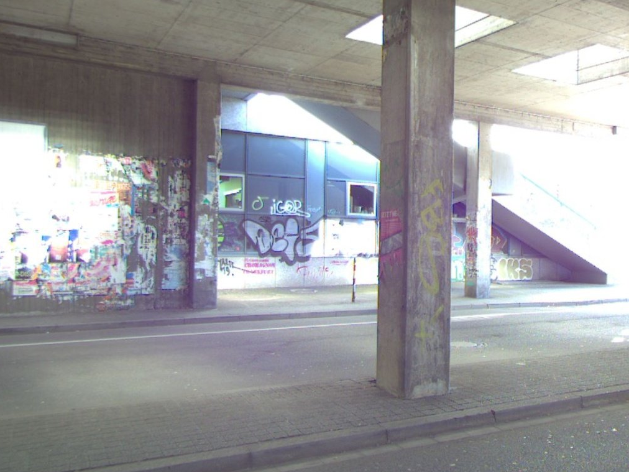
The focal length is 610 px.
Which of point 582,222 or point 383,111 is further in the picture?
point 582,222

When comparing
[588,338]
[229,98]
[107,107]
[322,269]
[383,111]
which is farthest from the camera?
[322,269]

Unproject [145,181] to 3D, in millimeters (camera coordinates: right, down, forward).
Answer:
(-3226, -1008, 12535)

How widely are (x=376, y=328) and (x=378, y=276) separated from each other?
17.8 inches

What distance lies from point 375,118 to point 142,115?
8120 millimetres

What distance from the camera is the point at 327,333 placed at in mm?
9596

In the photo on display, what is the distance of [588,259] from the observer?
1956 centimetres

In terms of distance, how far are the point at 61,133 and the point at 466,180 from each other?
9.33 metres

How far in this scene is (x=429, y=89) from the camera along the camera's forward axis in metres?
5.24

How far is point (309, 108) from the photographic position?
1581 centimetres

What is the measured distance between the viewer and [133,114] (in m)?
12.5

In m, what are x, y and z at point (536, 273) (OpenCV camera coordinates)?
(7.96, 1.30, 21.09)

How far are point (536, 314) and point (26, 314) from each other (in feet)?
30.2

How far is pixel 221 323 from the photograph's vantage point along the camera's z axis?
11044 millimetres

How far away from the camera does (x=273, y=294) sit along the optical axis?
14.9m

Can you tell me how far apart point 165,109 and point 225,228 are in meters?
4.66

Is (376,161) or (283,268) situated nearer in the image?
(376,161)

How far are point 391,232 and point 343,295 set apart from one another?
958 cm

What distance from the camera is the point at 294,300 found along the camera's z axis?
13.7 m

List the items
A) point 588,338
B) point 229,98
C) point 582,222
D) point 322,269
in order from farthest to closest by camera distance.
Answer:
point 582,222 → point 322,269 → point 229,98 → point 588,338

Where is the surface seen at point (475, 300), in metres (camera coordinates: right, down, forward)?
(3.83, 1.47, 14.23)

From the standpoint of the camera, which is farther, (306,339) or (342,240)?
(342,240)

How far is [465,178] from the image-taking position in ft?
51.7
